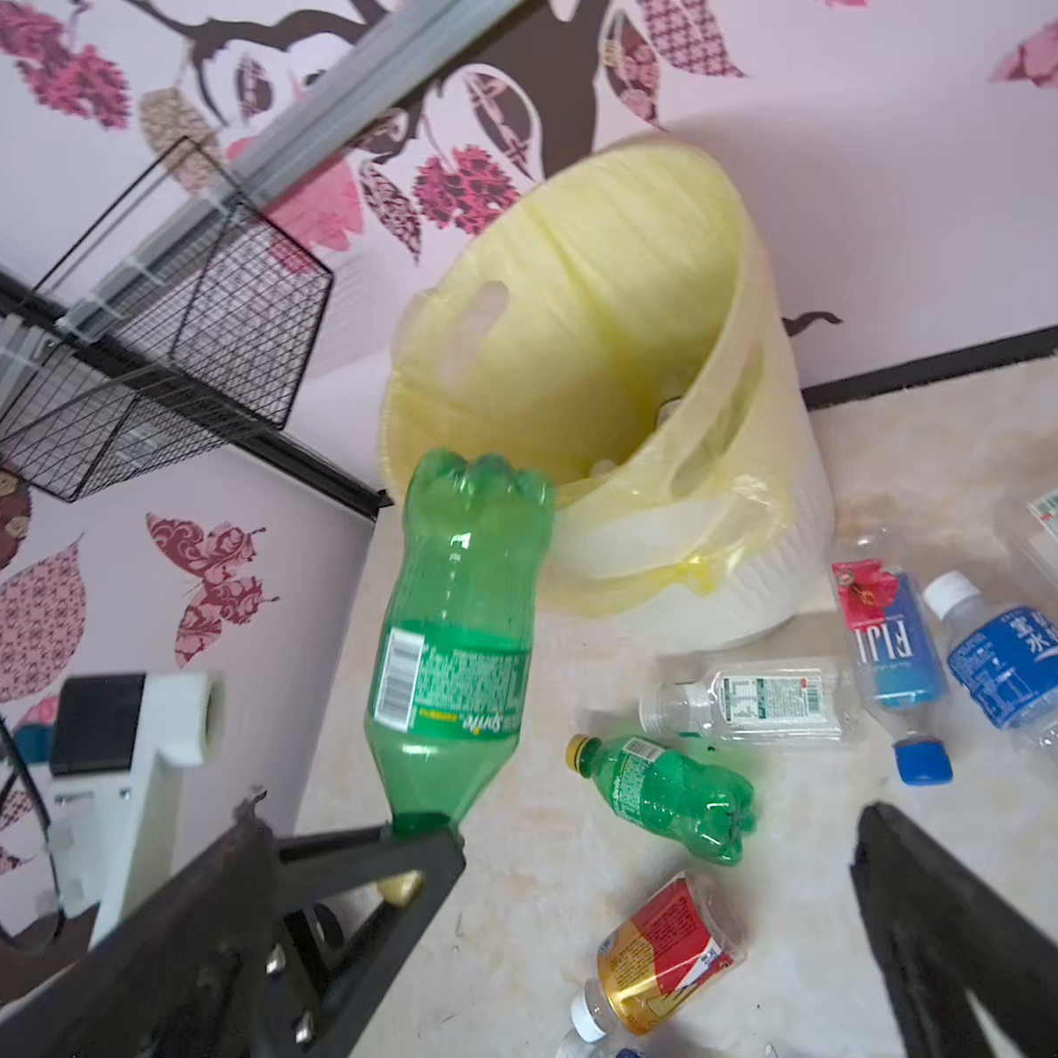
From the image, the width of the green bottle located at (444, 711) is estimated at 5.5 centimetres.
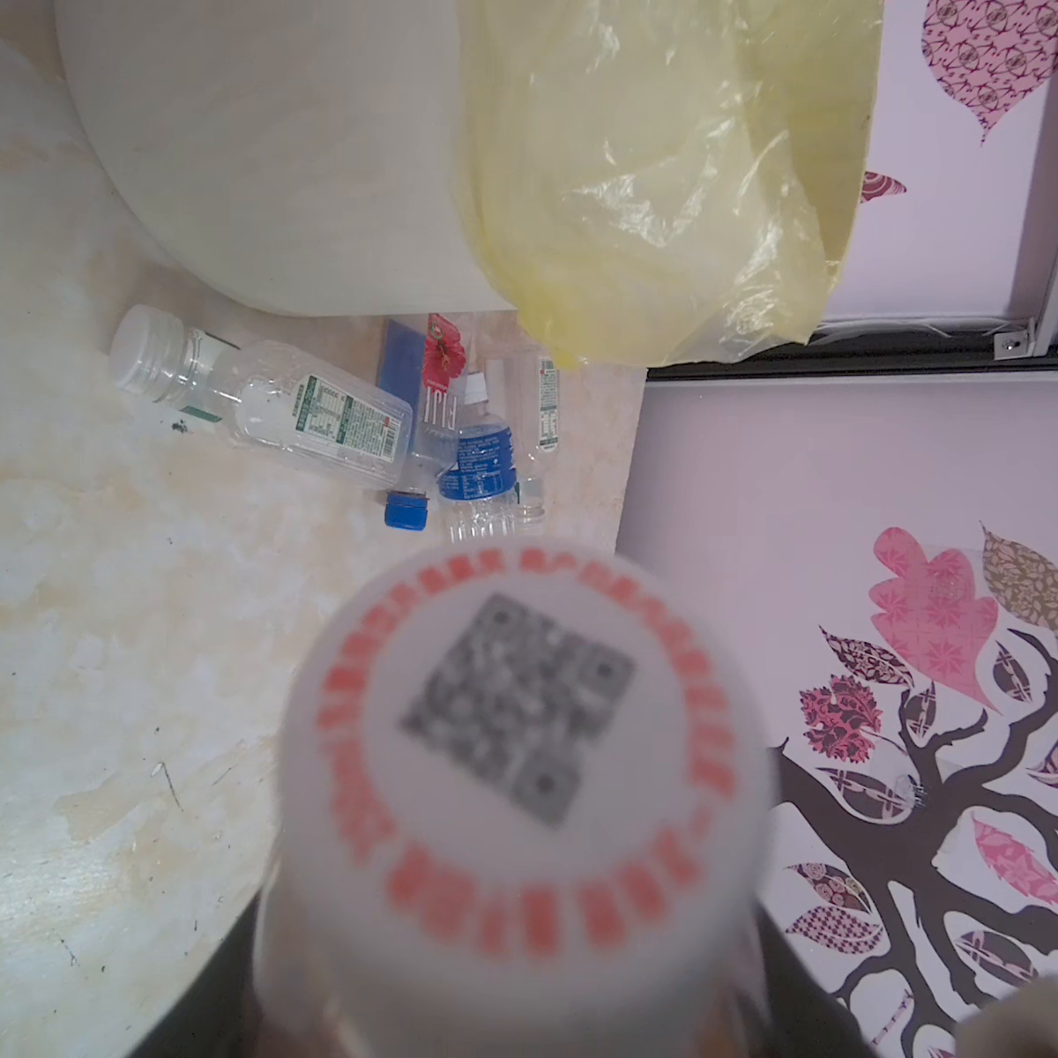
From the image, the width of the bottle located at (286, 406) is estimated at 5.4 centimetres.
